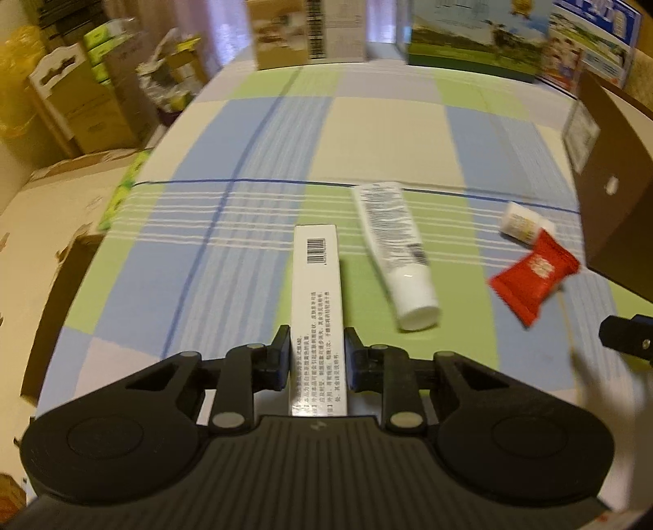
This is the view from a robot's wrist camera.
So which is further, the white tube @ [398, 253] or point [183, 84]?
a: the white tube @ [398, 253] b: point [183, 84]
b
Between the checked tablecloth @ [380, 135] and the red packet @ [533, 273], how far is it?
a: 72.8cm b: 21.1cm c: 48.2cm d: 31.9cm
b
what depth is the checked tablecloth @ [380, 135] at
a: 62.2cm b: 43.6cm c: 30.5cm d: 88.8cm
c
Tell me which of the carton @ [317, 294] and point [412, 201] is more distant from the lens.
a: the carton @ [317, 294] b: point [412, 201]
b
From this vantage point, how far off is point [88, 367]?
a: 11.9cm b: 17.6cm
b
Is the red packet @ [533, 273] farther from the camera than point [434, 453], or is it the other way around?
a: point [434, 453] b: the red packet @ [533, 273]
b
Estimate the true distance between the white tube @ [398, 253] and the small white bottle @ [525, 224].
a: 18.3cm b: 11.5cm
b
